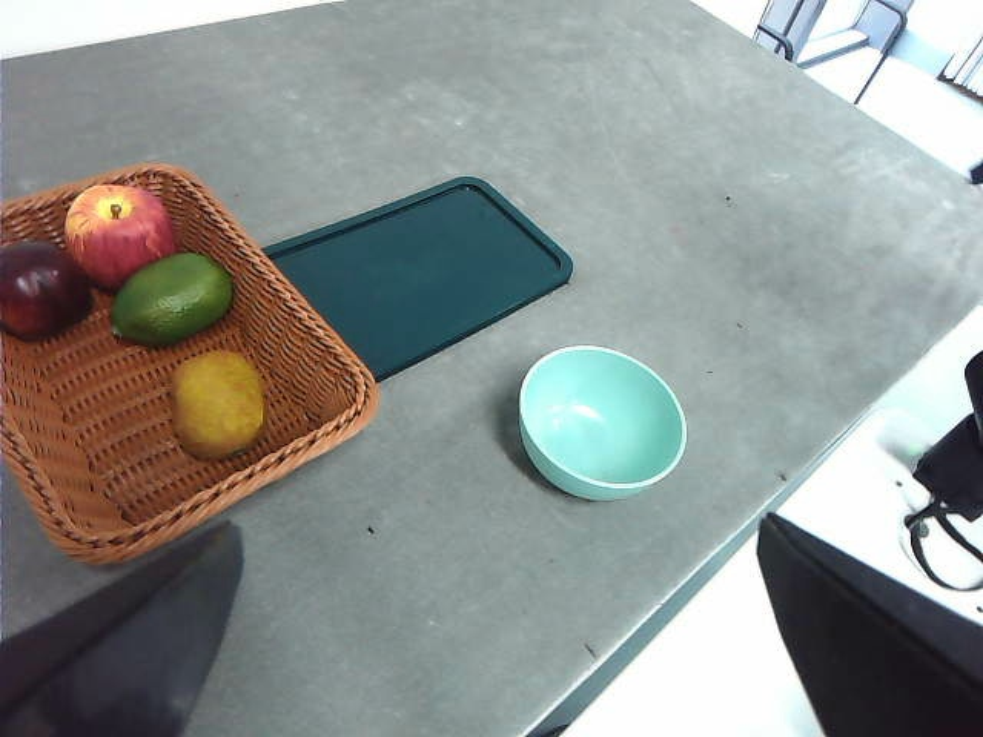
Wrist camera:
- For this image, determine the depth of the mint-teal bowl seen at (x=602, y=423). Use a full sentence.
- The distance from the camera to the mint-teal bowl seen at (x=602, y=423) is 20.8 in.
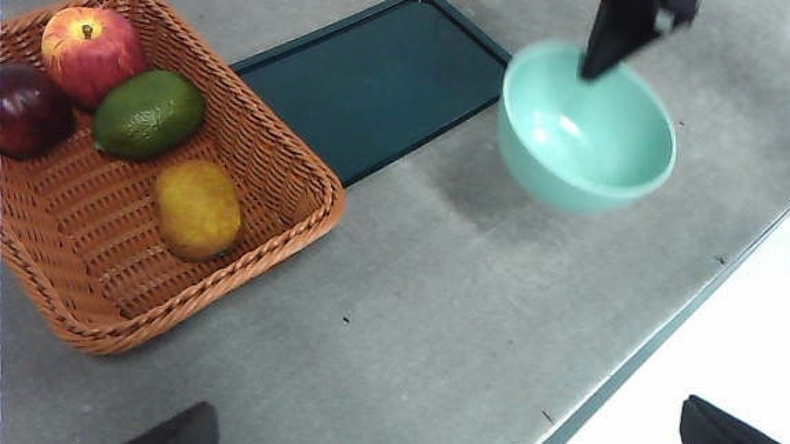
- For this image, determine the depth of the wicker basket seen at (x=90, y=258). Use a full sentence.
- The distance from the camera to the wicker basket seen at (x=90, y=258) is 17.2 in.
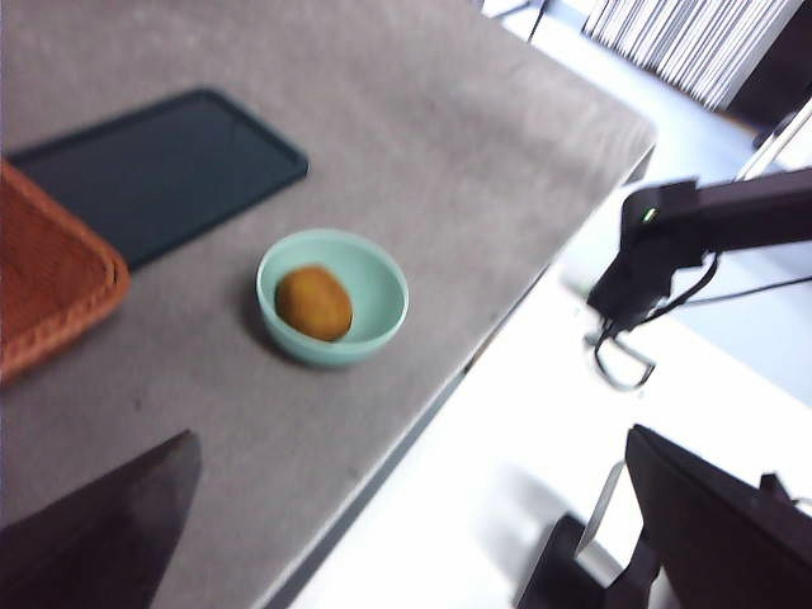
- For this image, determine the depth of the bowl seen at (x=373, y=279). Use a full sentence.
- The distance from the camera to the bowl seen at (x=373, y=279) is 19.6 in.
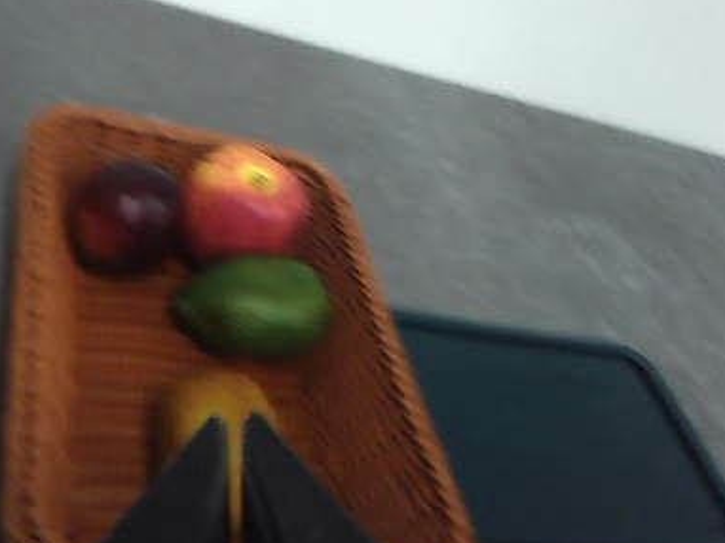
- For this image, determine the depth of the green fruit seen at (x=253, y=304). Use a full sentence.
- The distance from the camera to the green fruit seen at (x=253, y=304) is 17.1 in.
